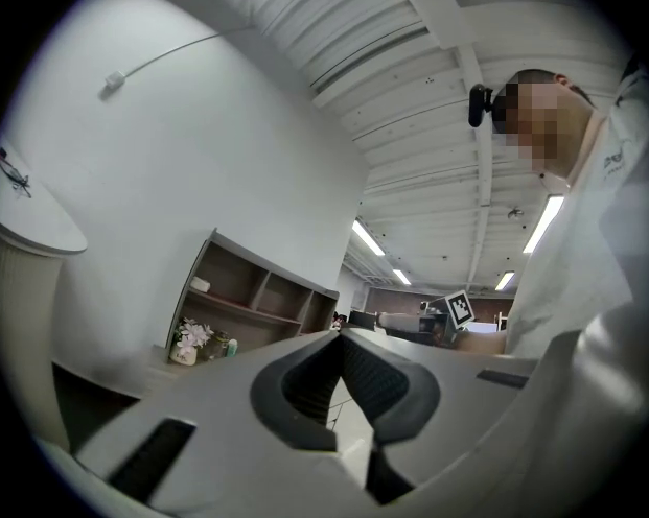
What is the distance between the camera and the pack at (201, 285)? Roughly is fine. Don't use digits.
Fifty-six centimetres.

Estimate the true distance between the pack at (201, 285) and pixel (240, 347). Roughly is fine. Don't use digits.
Forty-three centimetres.

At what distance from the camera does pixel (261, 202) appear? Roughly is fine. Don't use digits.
Eighty-four centimetres.

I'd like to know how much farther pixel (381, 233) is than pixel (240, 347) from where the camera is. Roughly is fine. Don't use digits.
Two hundred thirty-two centimetres.

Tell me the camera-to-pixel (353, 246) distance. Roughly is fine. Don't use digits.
Four hundred one centimetres.

